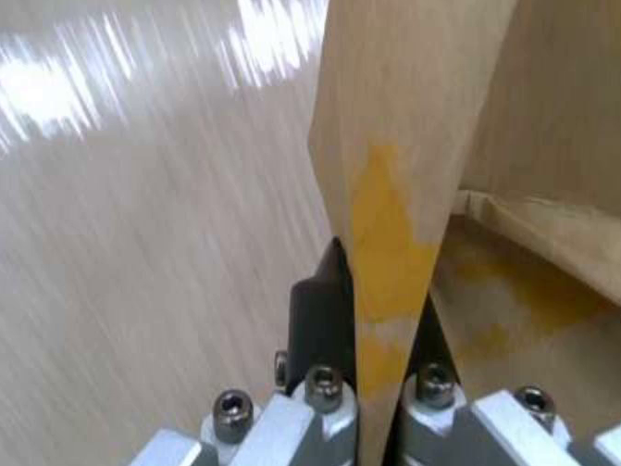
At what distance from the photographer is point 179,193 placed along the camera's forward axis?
275mm

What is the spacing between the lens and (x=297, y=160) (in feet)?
0.988

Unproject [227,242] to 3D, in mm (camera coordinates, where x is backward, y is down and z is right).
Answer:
(-269, 4, -49)

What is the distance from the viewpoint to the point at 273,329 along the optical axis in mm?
255

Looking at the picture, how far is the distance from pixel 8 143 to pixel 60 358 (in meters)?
0.107

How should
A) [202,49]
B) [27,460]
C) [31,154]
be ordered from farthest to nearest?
[202,49] > [31,154] > [27,460]

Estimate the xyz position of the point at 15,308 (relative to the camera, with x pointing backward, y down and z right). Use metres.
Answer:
(-0.230, 0.029, -0.153)

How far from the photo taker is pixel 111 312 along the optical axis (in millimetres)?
239

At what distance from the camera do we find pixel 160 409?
22.6 centimetres

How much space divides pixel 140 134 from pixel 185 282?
8.1 centimetres

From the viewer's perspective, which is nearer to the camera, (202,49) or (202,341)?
(202,341)

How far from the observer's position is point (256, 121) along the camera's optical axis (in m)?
0.306

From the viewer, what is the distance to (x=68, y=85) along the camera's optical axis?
0.943ft

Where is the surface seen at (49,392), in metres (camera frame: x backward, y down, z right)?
(-0.218, 0.059, -0.129)

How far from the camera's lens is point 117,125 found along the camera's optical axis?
0.932 ft

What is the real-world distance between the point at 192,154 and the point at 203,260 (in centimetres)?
5.7

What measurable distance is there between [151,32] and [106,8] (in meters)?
0.033

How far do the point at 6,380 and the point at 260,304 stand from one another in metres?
0.130

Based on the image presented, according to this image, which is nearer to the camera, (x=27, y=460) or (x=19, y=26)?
(x=27, y=460)

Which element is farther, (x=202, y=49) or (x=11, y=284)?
(x=202, y=49)

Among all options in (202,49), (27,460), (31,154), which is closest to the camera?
(27,460)

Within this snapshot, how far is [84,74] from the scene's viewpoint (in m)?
0.293
